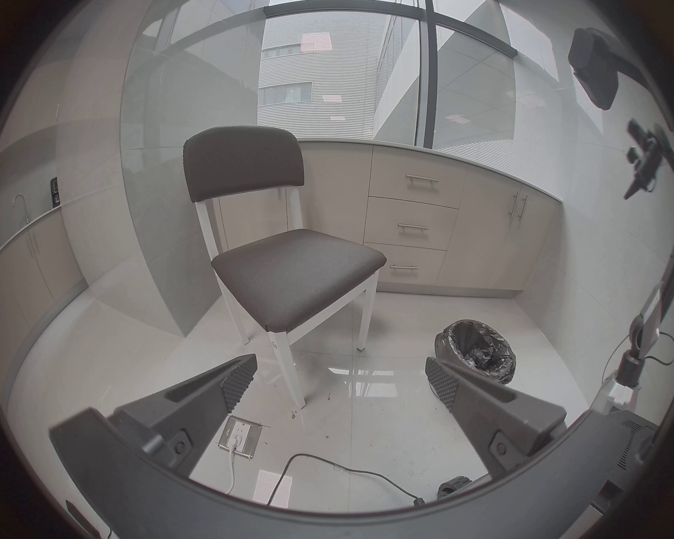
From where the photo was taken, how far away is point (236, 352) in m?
0.675

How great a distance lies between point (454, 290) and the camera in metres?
1.060

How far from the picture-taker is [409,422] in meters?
0.470

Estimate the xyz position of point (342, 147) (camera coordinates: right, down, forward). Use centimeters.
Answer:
(2.1, -51.1, 67.3)

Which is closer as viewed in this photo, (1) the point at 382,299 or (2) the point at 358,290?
(2) the point at 358,290

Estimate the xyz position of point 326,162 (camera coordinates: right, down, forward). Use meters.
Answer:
(-0.047, -0.457, 0.712)

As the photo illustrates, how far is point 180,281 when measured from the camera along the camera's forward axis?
2.145 ft

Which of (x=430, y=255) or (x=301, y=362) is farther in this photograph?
(x=430, y=255)

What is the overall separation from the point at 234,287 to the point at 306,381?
45.9 centimetres

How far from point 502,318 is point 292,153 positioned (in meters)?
1.443

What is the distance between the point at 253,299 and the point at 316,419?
0.467 meters

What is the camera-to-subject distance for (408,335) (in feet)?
2.675

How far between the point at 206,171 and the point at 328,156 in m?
0.498

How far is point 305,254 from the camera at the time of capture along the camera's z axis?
0.476 m

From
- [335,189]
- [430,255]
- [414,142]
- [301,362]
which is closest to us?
[301,362]

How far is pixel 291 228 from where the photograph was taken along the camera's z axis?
878 millimetres

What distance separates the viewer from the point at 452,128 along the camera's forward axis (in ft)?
3.027

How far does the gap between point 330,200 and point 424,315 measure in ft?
2.565

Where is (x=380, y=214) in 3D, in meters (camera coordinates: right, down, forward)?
(0.200, -0.256, 0.814)

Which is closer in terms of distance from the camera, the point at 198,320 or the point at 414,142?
the point at 198,320

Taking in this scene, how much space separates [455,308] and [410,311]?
318 millimetres

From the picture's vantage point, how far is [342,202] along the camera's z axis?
2.615ft

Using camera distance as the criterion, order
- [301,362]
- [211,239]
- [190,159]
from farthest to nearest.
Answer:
[301,362] → [211,239] → [190,159]
